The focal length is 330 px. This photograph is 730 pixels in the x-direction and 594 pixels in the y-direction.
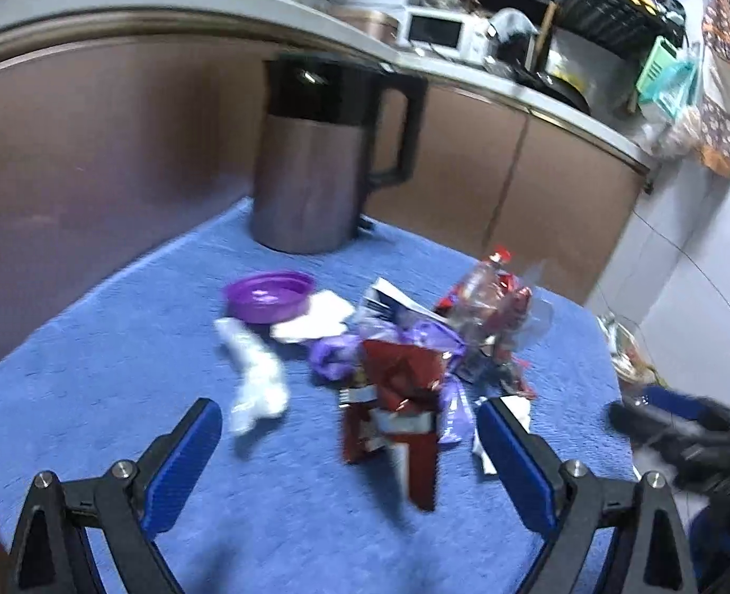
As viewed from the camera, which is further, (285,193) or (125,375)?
(285,193)

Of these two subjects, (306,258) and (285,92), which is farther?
(306,258)

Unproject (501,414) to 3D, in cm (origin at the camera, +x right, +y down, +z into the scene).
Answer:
(4.6, 3.9, 9.7)

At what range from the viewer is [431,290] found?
1.239 feet

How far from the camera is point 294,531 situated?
0.496 ft

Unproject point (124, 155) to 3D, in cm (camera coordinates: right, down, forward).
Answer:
(-24.9, -15.1, 24.6)

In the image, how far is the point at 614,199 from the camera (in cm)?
79.1

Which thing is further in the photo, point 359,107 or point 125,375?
point 359,107

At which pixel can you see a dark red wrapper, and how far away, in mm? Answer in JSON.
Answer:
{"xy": [397, 405], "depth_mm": 155}

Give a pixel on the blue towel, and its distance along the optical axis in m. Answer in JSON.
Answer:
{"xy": [89, 374], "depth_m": 0.189}

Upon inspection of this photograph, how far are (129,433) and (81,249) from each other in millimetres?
206

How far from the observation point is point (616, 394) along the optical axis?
28.8 cm

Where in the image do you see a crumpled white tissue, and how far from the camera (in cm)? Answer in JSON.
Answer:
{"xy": [257, 380], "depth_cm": 20.1}

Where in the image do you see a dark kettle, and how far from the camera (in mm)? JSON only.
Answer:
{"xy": [323, 157], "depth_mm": 331}

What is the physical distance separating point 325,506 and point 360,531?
27 mm

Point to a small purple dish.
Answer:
[270, 295]

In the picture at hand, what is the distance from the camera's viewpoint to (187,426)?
8.6 cm

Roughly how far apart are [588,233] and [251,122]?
1.035 metres

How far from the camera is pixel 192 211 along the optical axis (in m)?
0.385

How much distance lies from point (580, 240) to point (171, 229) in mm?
1129

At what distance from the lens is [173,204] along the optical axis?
1.139 ft

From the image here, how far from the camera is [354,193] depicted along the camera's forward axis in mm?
384
